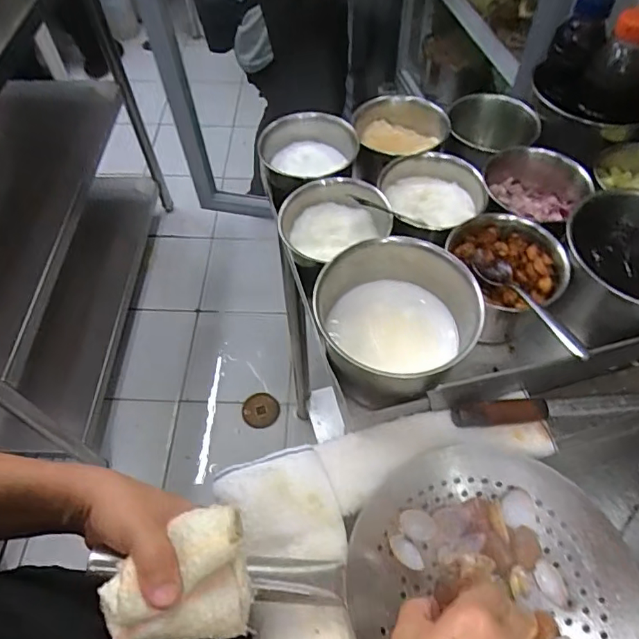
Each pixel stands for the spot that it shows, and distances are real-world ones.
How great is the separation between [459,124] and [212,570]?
2.060 feet

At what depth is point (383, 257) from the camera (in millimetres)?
527

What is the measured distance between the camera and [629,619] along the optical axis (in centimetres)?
41.1

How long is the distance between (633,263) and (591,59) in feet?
0.86

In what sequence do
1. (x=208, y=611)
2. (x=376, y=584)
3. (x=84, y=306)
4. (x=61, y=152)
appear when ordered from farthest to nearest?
1. (x=84, y=306)
2. (x=61, y=152)
3. (x=376, y=584)
4. (x=208, y=611)

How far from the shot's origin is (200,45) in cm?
183.9

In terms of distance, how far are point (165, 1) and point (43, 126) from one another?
2.073ft

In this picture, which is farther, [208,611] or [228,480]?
[228,480]

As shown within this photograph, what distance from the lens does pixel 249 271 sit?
171.6 cm

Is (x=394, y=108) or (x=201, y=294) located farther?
(x=201, y=294)

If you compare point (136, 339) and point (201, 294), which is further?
point (201, 294)

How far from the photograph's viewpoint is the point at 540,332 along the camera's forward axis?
1.859 feet

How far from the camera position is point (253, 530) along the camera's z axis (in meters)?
0.46

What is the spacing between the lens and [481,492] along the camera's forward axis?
491 mm

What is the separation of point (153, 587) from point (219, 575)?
4.4 cm

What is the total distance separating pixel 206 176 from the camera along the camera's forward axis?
108.0 cm

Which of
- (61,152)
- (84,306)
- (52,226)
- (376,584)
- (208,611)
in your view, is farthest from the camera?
(84,306)

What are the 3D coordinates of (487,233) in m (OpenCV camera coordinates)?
(0.189, -0.096, 0.568)

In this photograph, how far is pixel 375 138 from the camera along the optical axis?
0.69 metres

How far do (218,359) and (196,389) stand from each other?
10.9 cm

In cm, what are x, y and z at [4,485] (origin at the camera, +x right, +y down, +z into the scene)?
(-23.8, 12.5, 38.3)

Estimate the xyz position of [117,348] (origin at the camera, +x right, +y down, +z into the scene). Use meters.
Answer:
(-0.611, 0.086, 1.529)

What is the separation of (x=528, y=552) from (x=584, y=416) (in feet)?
0.47
